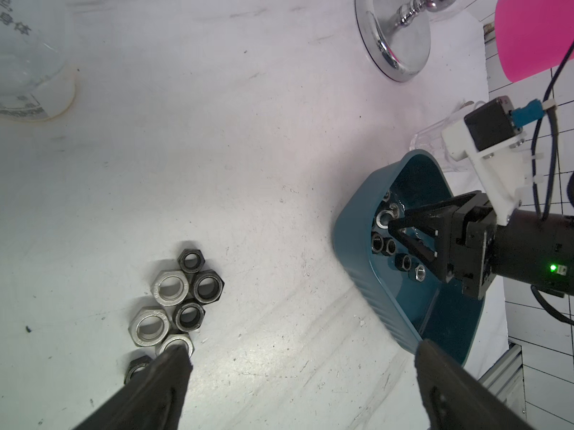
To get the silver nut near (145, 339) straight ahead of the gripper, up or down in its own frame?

Down

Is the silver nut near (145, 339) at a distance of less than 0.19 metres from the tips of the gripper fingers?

Yes

